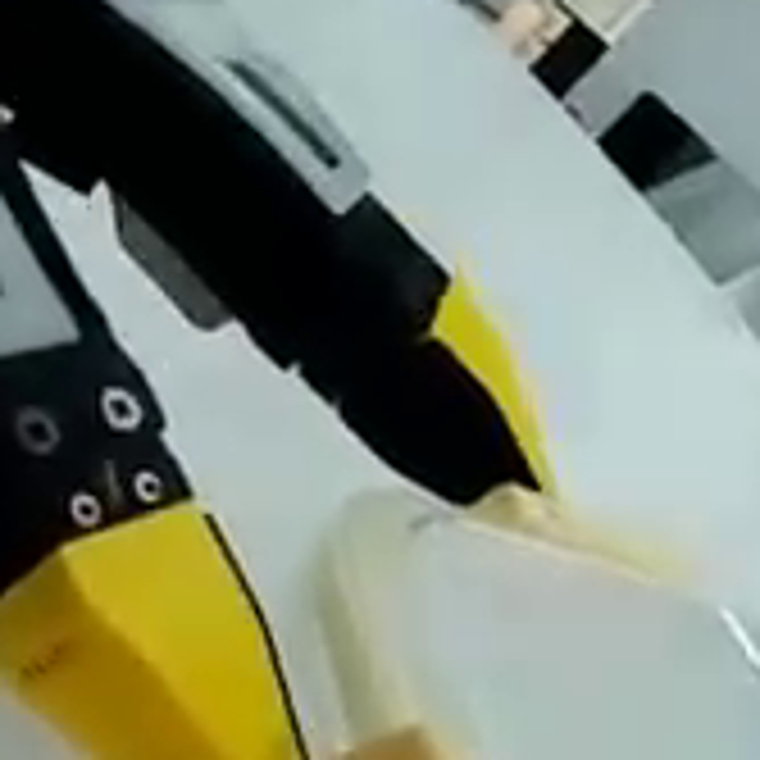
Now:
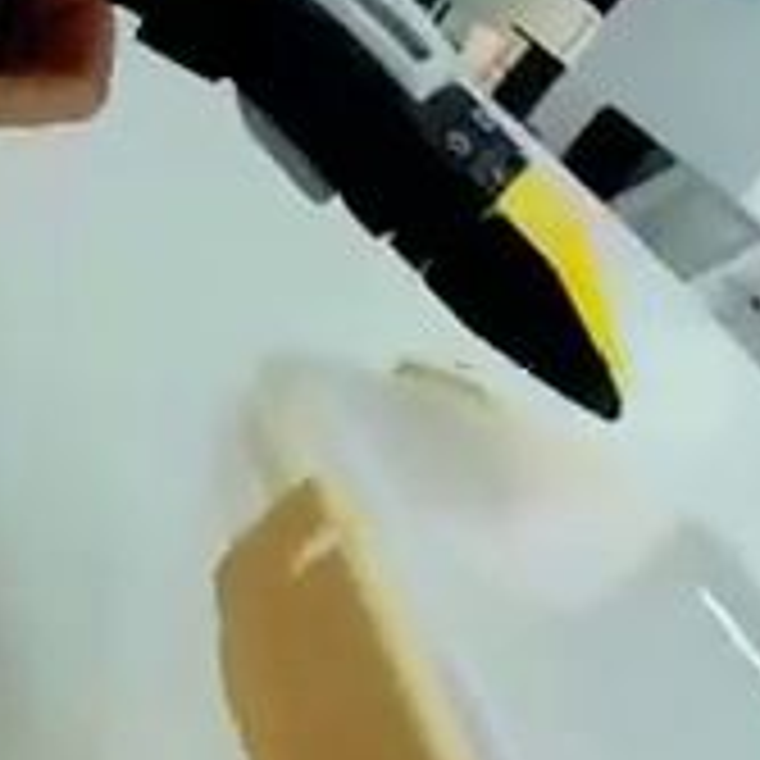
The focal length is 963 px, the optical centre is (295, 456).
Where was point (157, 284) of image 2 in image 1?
hidden
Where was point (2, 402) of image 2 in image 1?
hidden
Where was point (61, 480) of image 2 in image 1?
hidden
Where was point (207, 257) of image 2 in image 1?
hidden
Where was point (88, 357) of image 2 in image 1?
hidden
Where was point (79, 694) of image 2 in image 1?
out of view
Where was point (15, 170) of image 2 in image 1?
hidden
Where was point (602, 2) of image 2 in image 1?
out of view
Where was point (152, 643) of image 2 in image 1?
out of view
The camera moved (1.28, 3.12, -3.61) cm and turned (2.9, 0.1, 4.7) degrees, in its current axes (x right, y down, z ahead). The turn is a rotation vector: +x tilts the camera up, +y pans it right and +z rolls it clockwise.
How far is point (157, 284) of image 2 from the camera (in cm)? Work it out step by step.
In image 1: hidden, so can't triangulate
Depth ≈ 34.6 cm
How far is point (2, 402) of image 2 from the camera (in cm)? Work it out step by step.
In image 1: hidden, so can't triangulate
Depth ≈ 24.5 cm
